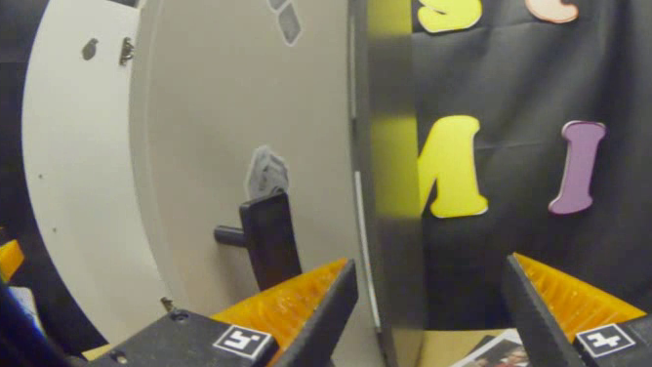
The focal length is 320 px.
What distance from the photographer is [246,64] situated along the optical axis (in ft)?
0.573

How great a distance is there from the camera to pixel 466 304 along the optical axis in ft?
2.722

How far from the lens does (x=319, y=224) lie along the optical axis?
0.871ft

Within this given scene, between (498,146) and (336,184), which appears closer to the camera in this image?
(336,184)

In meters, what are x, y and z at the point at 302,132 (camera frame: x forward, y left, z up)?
(0.241, 0.019, 0.044)

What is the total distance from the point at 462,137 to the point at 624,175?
488 mm

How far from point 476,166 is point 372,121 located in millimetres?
557

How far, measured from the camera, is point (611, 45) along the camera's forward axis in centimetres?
49.4

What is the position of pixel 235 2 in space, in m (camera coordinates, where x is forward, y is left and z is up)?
(0.153, 0.064, 0.115)

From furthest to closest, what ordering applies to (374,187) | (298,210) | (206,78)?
(374,187), (298,210), (206,78)

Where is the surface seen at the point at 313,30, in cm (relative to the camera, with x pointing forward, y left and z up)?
(24.3, 1.9, 14.7)

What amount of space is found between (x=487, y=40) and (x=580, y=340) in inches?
34.61

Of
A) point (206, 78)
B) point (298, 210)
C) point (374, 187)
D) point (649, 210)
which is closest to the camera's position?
point (206, 78)

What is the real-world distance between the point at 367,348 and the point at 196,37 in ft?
1.271

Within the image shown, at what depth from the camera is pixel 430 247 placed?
2.750ft

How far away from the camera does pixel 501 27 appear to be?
65.7 cm

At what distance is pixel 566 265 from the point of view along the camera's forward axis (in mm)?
682

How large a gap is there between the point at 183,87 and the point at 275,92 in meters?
0.082

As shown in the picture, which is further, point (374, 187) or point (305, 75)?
point (374, 187)

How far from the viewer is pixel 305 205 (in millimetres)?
247

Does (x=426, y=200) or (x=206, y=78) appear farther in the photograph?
(x=426, y=200)

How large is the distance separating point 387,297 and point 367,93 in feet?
0.894

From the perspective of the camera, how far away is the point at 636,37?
43.5cm
